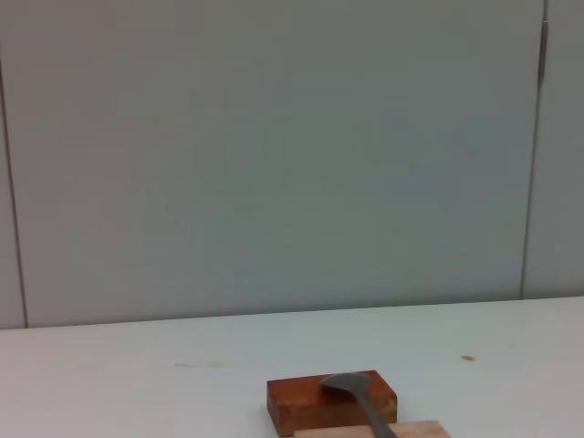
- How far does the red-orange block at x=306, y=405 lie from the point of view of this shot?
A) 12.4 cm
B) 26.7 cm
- B
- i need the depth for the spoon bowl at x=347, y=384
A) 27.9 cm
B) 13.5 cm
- A
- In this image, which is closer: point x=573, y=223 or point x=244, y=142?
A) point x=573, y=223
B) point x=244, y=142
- B
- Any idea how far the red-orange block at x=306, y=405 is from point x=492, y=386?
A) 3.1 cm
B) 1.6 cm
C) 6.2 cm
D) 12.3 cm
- D
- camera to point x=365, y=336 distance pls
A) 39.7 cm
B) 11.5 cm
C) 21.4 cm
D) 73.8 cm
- A
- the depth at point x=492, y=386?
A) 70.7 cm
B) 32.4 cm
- B
